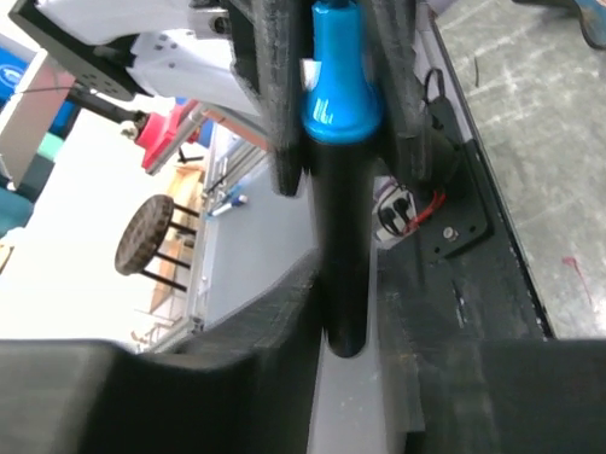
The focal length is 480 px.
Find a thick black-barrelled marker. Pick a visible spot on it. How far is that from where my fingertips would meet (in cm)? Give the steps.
Where the fingertips would meet: at (349, 259), depth ≈ 14.9 cm
Thick black-barrelled marker: at (342, 106), depth ≈ 8.8 cm
Forward = object depth - fingertip depth = 8.8 - 14.9 = -6.1 cm
Right of the fingertips ≈ 0.1 cm
Down from the fingertips ≈ -3.6 cm
Total distance = sqrt(forward^2 + right^2 + down^2) = sqrt((-6.1)^2 + 0.1^2 + (-3.6)^2) = 7.1 cm
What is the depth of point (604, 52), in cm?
41.4
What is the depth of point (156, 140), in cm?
130.5
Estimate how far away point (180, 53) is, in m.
0.418
